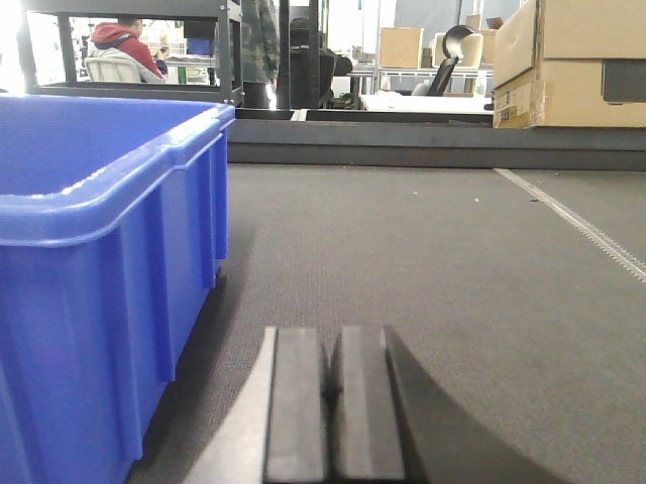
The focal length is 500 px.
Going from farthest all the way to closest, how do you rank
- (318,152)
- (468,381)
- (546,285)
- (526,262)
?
1. (318,152)
2. (526,262)
3. (546,285)
4. (468,381)

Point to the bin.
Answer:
(101, 242)

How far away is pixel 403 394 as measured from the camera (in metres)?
0.087

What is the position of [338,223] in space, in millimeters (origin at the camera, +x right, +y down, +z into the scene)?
(23, -4, 686)

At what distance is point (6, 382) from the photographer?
0.214 metres

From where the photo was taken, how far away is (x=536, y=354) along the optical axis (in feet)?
1.326

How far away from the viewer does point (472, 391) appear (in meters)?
0.358

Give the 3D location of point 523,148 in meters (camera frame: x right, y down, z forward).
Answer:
(0.402, -0.156, 1.001)

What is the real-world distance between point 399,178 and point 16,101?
614 millimetres

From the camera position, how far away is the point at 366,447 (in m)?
0.076

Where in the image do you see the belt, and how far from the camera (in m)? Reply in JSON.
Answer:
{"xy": [424, 252], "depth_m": 0.594}

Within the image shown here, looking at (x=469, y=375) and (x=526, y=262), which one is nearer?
(x=469, y=375)

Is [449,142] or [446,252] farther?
[449,142]

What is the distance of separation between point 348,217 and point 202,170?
1.111ft

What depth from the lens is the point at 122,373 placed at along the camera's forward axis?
0.834ft

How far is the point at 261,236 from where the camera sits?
63.7cm

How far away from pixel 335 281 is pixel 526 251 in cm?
25.0

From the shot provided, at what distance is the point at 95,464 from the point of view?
9.48 inches

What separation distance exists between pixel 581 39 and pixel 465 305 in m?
0.703
